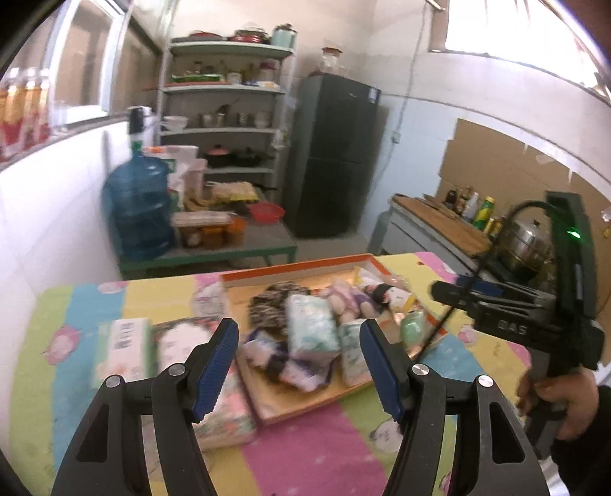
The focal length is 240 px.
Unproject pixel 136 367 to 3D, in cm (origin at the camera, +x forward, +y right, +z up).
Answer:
(16.6, -15.6, -10.1)

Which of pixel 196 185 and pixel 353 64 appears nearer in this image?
pixel 196 185

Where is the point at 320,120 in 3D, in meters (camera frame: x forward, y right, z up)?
(1.585, 0.148, 1.083)

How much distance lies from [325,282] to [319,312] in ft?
0.491

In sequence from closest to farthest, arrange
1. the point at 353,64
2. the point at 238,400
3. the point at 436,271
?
the point at 238,400, the point at 436,271, the point at 353,64

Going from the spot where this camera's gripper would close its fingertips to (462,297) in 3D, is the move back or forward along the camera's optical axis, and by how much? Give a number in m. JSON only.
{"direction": "forward", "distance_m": 0.028}

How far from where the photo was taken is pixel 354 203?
7.255ft

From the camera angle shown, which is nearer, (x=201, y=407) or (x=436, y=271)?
(x=201, y=407)

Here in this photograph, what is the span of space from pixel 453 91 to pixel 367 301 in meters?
1.800

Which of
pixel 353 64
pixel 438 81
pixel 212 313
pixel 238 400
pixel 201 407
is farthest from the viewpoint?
pixel 353 64

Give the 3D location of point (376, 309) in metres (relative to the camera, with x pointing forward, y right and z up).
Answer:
(0.315, 0.105, -0.067)

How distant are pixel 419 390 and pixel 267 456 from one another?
0.201 meters

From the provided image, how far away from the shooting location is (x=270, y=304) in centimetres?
31.8

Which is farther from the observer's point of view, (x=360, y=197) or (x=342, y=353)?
(x=360, y=197)

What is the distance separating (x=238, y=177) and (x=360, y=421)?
2.041m

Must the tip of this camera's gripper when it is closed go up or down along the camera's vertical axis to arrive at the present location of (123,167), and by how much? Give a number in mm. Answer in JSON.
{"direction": "up", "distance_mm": 381}

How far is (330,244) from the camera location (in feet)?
7.139

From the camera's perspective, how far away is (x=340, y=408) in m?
0.234

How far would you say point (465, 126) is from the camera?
1105mm

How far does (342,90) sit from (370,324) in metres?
1.913

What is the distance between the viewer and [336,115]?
1.587m

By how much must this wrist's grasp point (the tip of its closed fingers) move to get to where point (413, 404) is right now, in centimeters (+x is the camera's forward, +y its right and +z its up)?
(-6.7, 3.9, -1.5)

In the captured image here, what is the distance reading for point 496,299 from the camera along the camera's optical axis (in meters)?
0.132

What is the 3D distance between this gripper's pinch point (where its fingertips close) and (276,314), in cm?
17.2

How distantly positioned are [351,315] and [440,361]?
17.6 centimetres

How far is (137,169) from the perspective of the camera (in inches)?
26.01

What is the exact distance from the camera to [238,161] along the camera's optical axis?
5.888 feet
